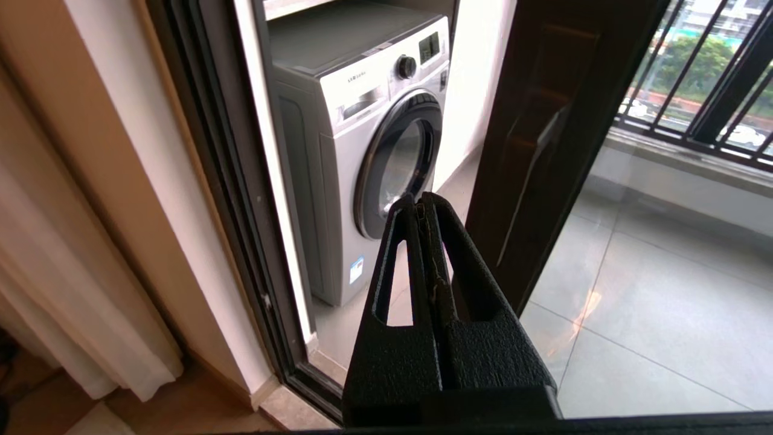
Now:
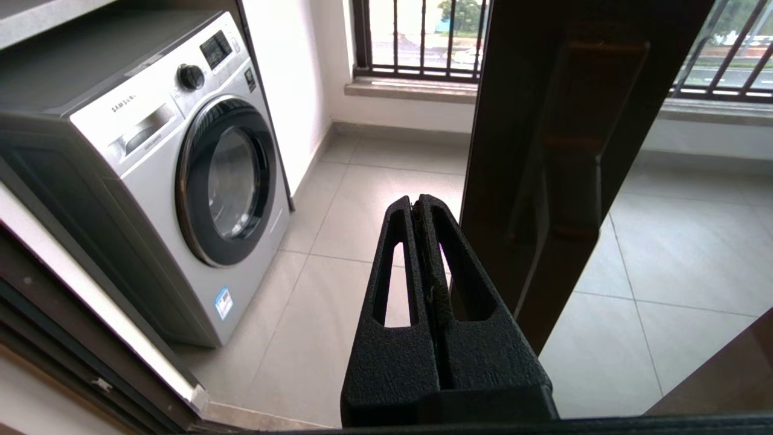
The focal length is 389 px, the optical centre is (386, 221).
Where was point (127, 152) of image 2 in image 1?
[344, 118]
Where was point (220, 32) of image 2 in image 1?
[435, 33]
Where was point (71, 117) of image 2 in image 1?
[321, 79]
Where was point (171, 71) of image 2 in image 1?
[394, 59]
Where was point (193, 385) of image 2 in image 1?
[312, 331]
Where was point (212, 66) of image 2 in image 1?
[422, 62]
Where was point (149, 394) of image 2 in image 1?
[287, 323]
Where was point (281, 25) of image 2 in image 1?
[478, 37]
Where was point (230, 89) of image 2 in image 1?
[427, 84]
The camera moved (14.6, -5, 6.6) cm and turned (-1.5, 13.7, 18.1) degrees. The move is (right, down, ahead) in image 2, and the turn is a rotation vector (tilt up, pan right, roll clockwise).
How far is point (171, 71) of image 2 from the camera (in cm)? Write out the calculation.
In image 1: (394, 59)
Lens distortion: small
With the camera's turn undone = (394, 59) rotated by (1.5, -13.7, -18.1) degrees = (245, 61)
Parallax in x = 245 - 171 = 74 px
Pixels from centre = 245 - 386 = -141 px
Depth = (focal length · move right - pixels from centre · move ahead) / parallax = (389 · 14.6 - (-141) · 6.6) / 74 = (5679.4 - (-930.6)) / 74 = 6610 / 74 = 89.3 cm
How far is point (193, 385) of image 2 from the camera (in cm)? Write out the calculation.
In image 1: (312, 331)
Lens distortion: small
With the camera's turn undone = (312, 331) rotated by (1.5, -13.7, -18.1) degrees = (252, 361)
Parallax in x = 252 - 193 = 59 px
Pixels from centre = 252 - 386 = -134 px
Depth = (focal length · move right - pixels from centre · move ahead) / parallax = (389 · 14.6 - (-134) · 6.6) / 59 = (5679.4 - (-884.4)) / 59 = 6563.8 / 59 = 111.3 cm
